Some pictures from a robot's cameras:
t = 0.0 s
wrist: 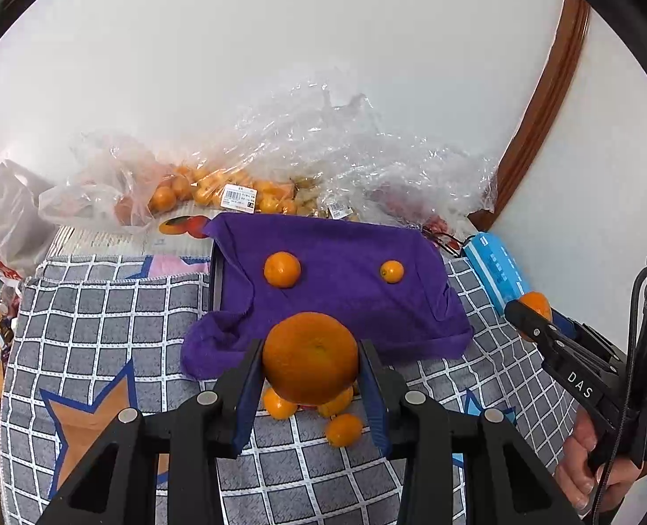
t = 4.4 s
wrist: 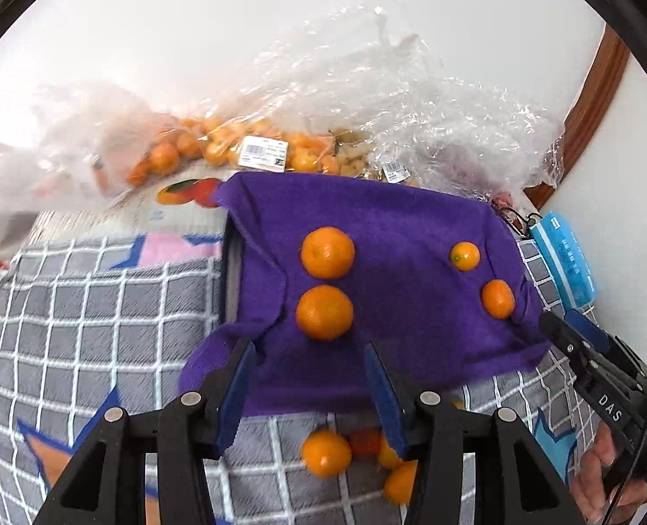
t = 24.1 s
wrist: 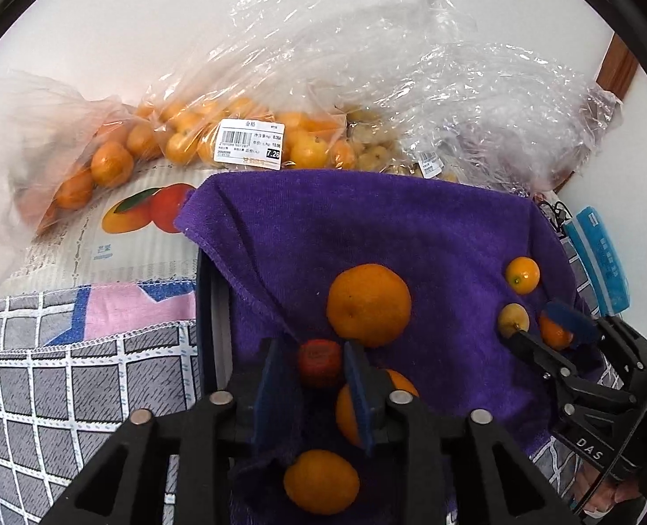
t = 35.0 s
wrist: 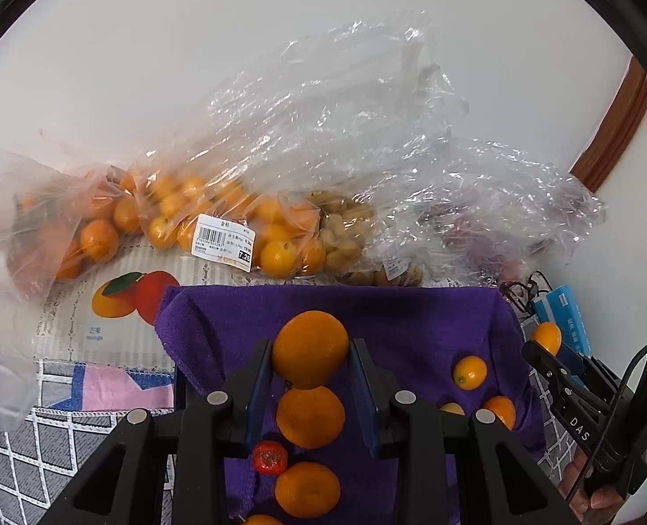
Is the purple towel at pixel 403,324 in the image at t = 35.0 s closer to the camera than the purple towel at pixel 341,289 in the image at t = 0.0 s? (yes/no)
Yes
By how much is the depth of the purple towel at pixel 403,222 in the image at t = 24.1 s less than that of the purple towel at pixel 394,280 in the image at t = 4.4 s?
5.3 centimetres
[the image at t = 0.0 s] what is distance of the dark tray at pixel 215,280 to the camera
~29.4 centimetres
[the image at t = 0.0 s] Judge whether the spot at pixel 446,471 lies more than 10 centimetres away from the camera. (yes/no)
No
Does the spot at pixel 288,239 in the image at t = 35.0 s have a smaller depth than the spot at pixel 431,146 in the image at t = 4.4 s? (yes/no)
Yes
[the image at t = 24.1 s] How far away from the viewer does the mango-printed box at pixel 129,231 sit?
~15.7 centimetres
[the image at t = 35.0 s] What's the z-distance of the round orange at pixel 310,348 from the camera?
~10.4 centimetres
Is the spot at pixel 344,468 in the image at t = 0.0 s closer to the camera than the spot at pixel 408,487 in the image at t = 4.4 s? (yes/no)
No
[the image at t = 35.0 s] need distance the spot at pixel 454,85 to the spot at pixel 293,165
~21.4 centimetres
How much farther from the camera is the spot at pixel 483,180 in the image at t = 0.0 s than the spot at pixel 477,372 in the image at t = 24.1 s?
34.3 centimetres
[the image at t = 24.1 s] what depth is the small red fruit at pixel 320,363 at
~11.9 centimetres
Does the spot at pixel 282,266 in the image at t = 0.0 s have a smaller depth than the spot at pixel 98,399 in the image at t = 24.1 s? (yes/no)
No
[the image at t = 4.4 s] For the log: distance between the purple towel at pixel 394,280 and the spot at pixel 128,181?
~29.4 centimetres
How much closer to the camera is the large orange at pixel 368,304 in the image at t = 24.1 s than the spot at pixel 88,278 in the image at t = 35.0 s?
5.2 centimetres
